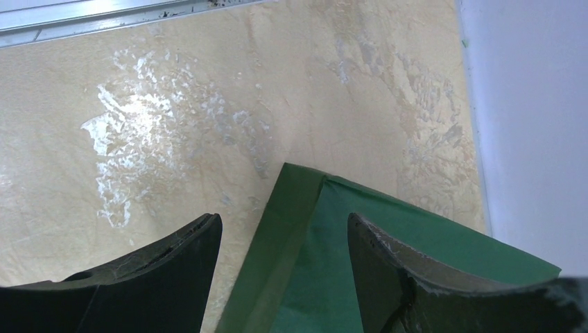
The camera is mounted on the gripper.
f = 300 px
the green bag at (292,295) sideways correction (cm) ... right by 0.4
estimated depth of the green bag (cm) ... 16.6
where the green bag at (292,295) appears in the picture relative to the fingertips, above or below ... below
